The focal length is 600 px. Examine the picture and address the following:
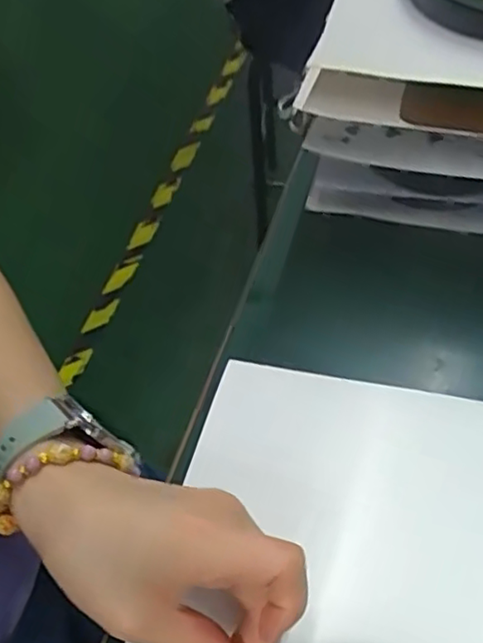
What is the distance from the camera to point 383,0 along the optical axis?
1.301 feet

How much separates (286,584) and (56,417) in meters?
0.13

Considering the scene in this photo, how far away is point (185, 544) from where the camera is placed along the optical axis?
0.698ft

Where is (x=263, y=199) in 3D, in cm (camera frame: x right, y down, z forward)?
(6.8, -25.3, 149.4)

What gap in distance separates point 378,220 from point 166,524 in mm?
271

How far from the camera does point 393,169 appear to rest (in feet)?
1.22

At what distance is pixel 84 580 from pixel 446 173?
0.29m

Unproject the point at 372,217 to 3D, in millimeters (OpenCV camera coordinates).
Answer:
(91, -64, 418)

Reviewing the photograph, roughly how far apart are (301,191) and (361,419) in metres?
0.17

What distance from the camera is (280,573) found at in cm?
19.8

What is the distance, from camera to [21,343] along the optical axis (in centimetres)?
33.3

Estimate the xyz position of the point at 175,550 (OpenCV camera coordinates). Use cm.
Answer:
(-2.4, 8.5, 21.4)

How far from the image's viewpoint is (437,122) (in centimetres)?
33.3

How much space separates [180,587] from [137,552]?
2.1 centimetres

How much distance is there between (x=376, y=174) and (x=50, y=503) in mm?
268

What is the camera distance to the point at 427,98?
1.085 ft

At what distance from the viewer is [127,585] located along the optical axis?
21.9 cm

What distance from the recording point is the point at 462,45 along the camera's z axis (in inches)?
13.16
